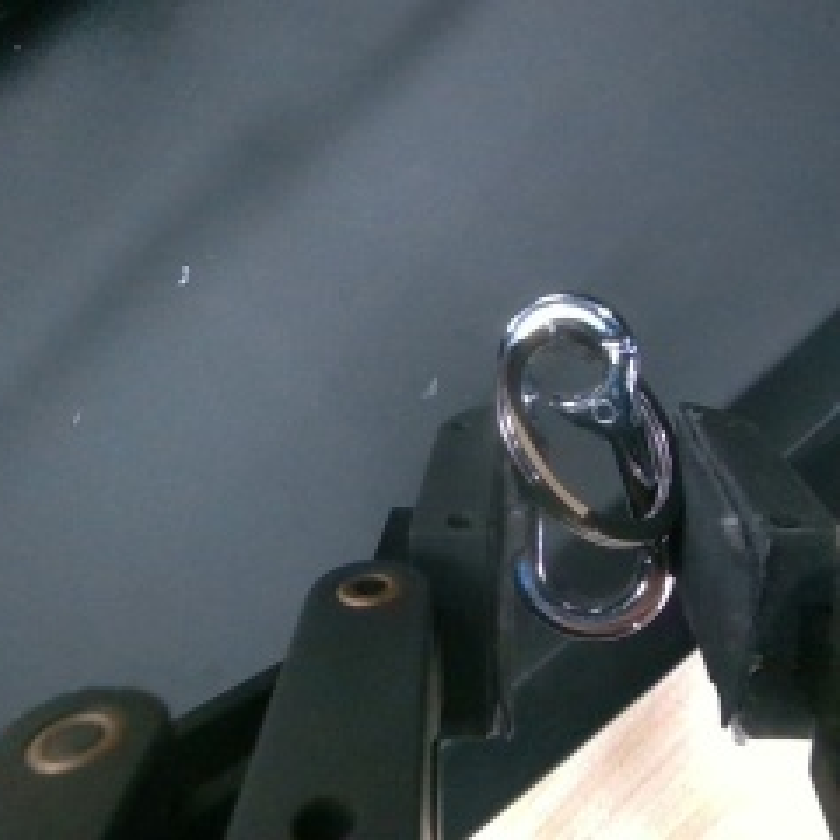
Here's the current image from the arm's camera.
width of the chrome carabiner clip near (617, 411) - 2.0 cm
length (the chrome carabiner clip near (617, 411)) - 4.2 cm
